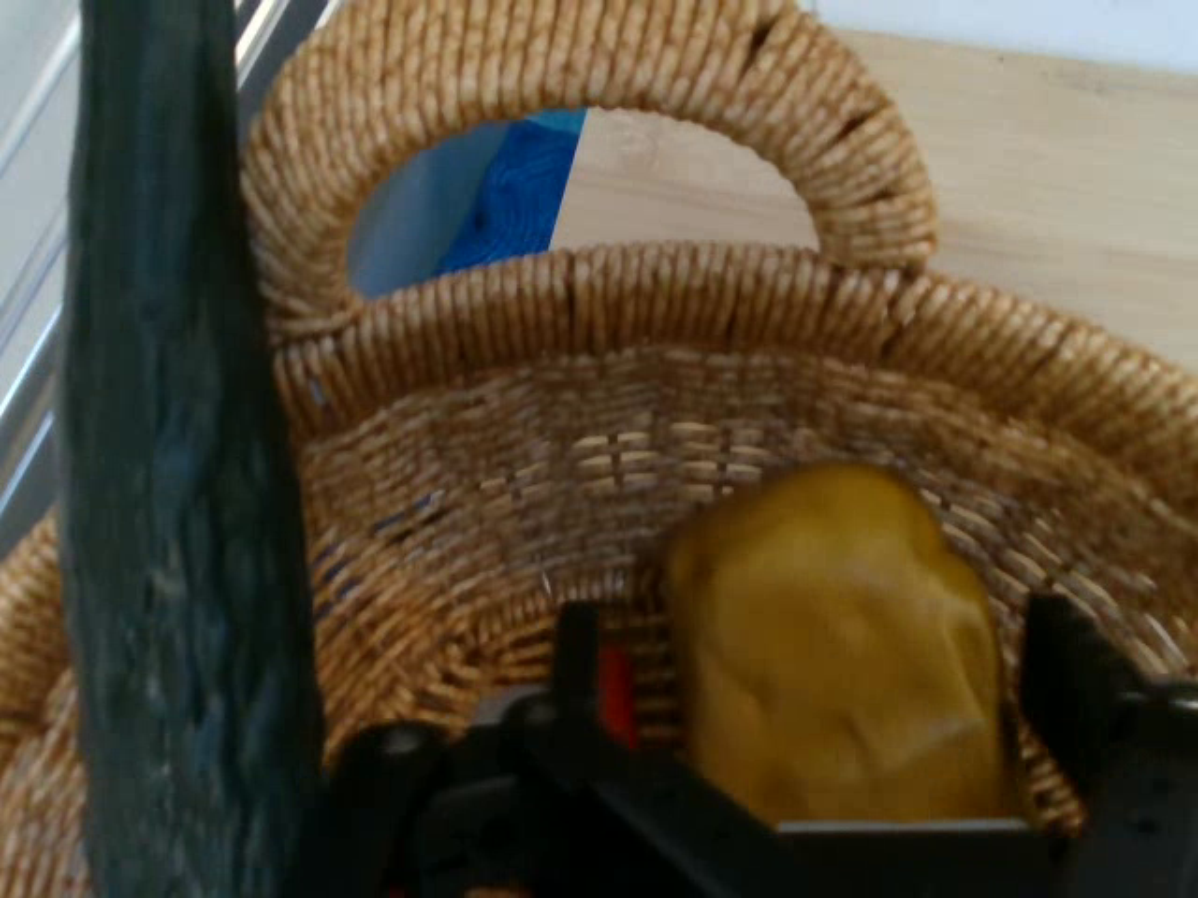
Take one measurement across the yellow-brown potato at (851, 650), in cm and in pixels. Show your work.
Actual size: about 5.0 cm
Endpoints: (681, 677), (997, 628)
Size in the image = sqrt((997 - 681)^2 + (677 - 628)^2) = 320 px
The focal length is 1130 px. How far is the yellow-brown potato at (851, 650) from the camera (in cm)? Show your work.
Depth = focal length * actual size / size in the image = 1130 * 5.0 / 320 = 17.7 cm
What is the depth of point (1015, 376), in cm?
17.3
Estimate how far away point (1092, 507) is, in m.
0.188
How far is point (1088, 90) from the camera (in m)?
0.259
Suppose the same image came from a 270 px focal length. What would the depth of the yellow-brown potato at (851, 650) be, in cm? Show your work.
Depth = focal length * actual size / size in the image = 270 * 5.0 / 320 = 4.2 cm
